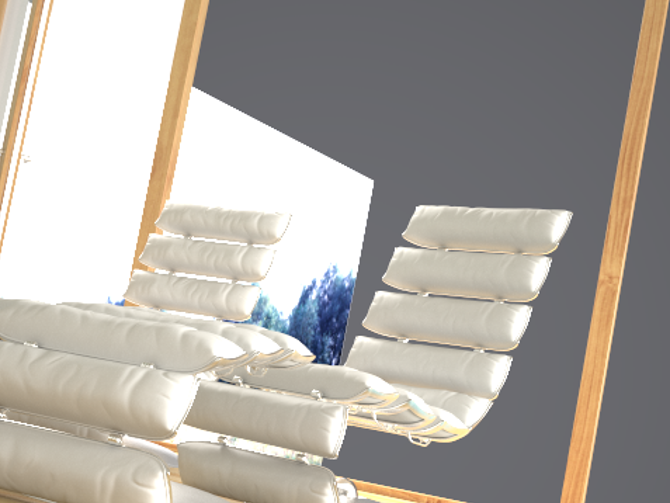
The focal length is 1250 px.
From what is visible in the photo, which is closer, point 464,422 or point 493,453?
point 464,422

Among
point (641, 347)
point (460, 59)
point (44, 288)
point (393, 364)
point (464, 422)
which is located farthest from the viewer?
point (44, 288)

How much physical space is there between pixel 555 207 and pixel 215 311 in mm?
1345

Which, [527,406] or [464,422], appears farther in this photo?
[527,406]

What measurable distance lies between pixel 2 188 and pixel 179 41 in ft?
3.56

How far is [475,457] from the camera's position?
15.3 feet

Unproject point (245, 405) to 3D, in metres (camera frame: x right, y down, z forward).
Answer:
(-0.22, 0.38, 3.07)

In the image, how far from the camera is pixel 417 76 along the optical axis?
4.97m

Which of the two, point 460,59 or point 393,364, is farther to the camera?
point 460,59

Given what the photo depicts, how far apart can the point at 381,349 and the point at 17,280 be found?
65.6 feet

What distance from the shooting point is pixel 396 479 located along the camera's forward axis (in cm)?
472

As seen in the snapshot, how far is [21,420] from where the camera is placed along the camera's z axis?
12.9 ft

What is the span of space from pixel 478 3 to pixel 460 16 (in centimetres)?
9

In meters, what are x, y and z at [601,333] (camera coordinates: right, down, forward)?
(0.98, 0.30, 4.58)

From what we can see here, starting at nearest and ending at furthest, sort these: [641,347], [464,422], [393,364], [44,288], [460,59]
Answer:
[464,422], [393,364], [641,347], [460,59], [44,288]

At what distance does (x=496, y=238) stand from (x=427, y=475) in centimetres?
136

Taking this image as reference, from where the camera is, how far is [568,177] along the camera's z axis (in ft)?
15.5

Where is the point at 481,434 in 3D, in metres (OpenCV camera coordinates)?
(0.55, 0.69, 4.66)

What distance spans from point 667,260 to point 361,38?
4.94ft

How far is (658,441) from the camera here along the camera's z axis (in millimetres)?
4480

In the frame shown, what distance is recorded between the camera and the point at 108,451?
231 cm

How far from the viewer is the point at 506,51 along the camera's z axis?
4.89 metres

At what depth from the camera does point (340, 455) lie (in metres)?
4.79
